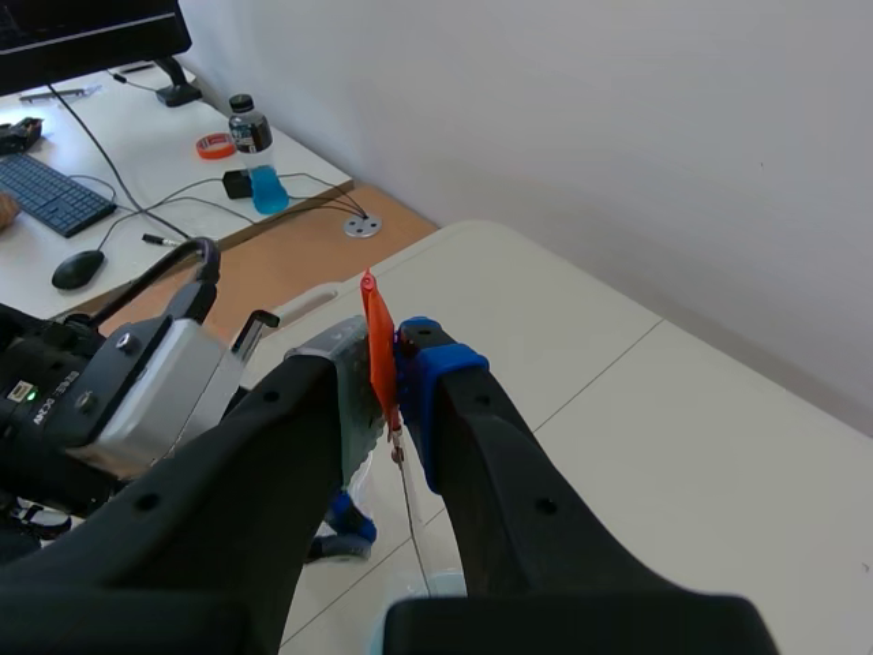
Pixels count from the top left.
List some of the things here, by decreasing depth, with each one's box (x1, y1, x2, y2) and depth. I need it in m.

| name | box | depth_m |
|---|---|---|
| black keyboard | [0, 154, 117, 237] | 1.110 |
| black power adapter | [222, 169, 252, 199] | 1.078 |
| plastic bottle | [229, 94, 289, 216] | 0.938 |
| black computer mouse | [52, 250, 106, 291] | 0.927 |

